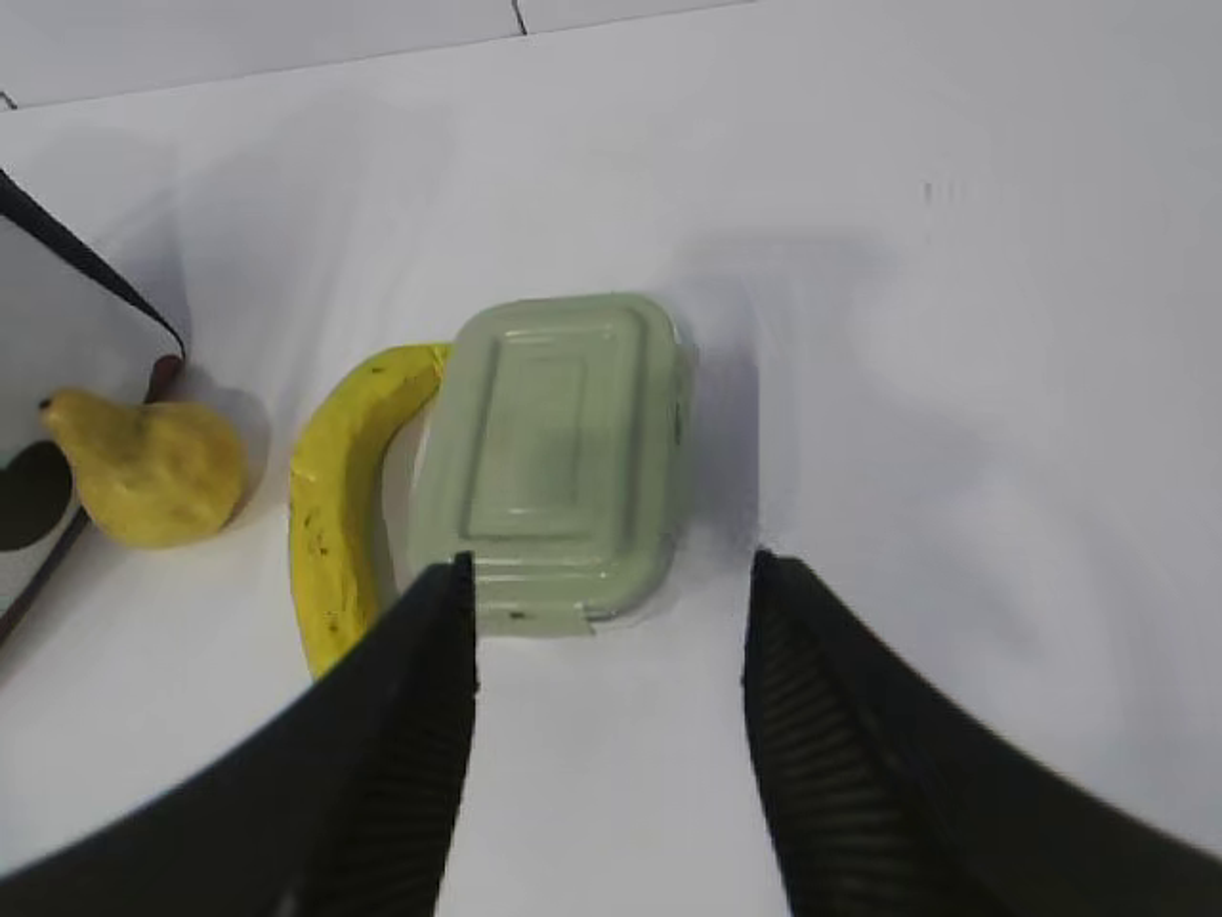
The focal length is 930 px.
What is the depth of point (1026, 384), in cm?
40.9
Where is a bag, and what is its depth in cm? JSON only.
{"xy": [79, 329], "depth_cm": 46.2}
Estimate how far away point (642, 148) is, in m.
0.540
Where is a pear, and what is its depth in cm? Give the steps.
Pixel: (159, 469)
Edge pixels: (132, 544), (148, 406)
Size in the image = √((148 − 132)² + (544 − 406)²) = 139 px
Physical size ≈ 6.5 cm
Depth = focal length × physical size ÷ size in the image = 930 × 6.5 ÷ 139 = 43.5 cm
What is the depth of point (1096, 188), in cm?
45.4
